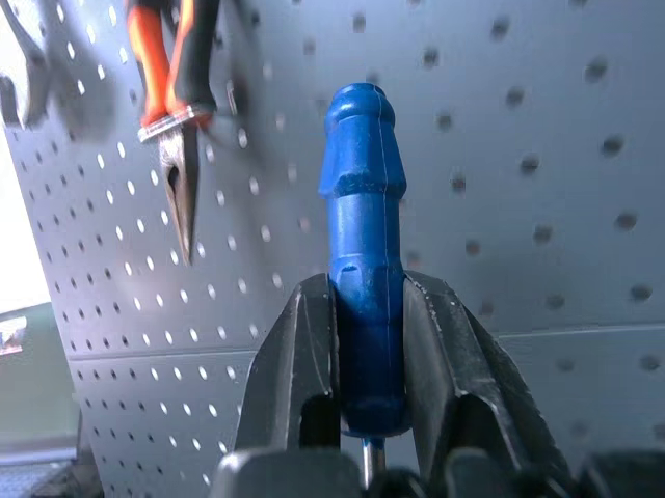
From the camera, how far is the blue-handled screwdriver? [inches] 3.6
What would you say the width of the blue-handled screwdriver is? [inches] 0.6
real length of the blue-handled screwdriver? [inches] 3.3
